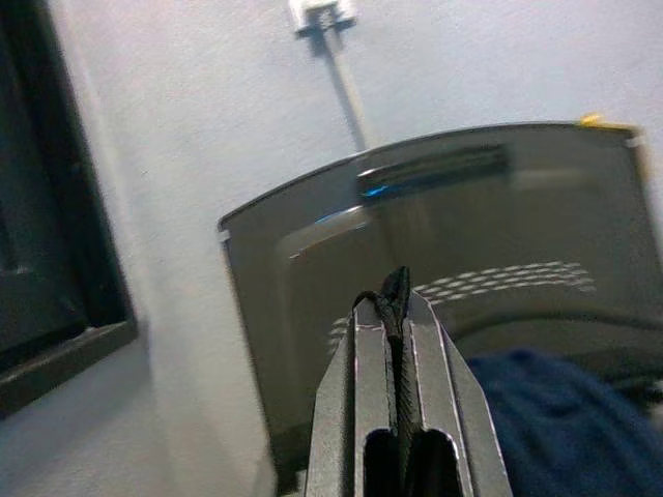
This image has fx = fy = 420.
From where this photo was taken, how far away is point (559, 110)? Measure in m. 0.614 m
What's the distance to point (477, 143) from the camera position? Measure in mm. 417 mm
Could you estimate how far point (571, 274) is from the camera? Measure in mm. 426 mm
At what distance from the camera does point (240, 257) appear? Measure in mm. 424 mm
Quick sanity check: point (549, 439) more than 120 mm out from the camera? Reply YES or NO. YES
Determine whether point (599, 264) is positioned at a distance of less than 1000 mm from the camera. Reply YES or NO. YES
